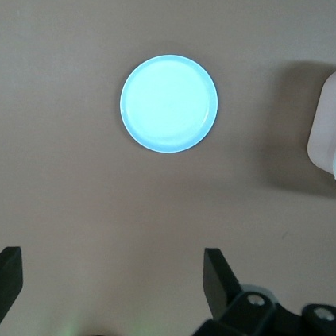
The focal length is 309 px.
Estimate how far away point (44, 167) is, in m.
0.635
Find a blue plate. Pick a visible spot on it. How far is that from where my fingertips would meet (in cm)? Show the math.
Where the fingertips would meet: at (112, 265), depth ~ 16.4 cm
Blue plate: at (169, 104), depth ~ 60.1 cm
Ahead = object depth - fingertip depth = 60.1 - 16.4 = 43.7 cm
Right of the fingertips ~ 8.3 cm
Down from the fingertips ~ -14.9 cm
Total distance = sqrt(ahead**2 + right**2 + down**2) = sqrt(43.7**2 + 8.3**2 + (-14.9)**2) = 46.9 cm
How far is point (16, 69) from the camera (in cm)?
60.5
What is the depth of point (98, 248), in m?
0.660
